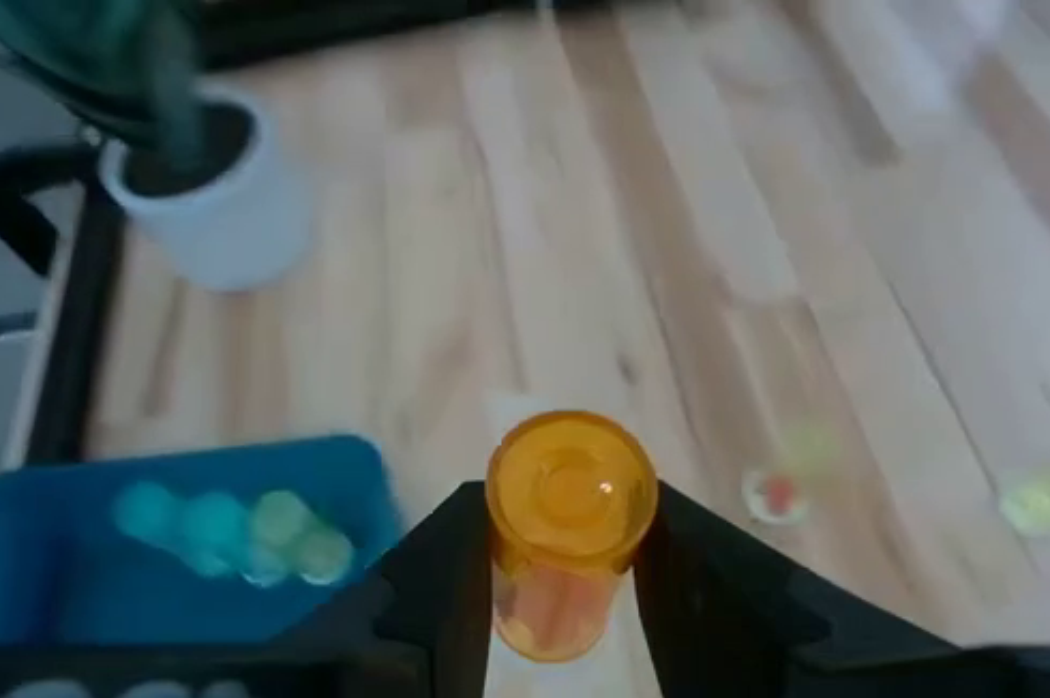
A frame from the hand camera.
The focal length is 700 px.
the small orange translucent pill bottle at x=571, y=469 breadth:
0.019 metres.
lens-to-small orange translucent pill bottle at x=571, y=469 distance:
0.093 metres.
